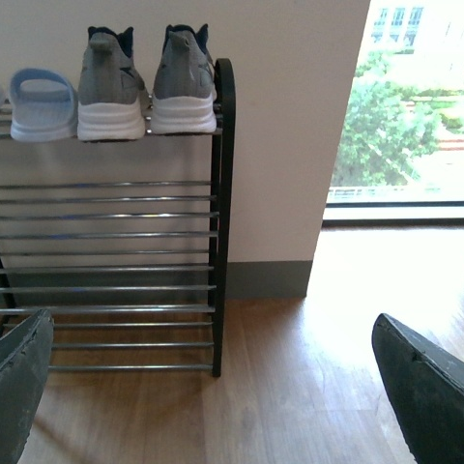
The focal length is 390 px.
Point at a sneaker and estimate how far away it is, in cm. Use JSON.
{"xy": [185, 94], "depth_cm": 50.9}
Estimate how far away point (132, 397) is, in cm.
76.1
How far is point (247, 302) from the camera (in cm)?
99.0
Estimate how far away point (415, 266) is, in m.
1.121
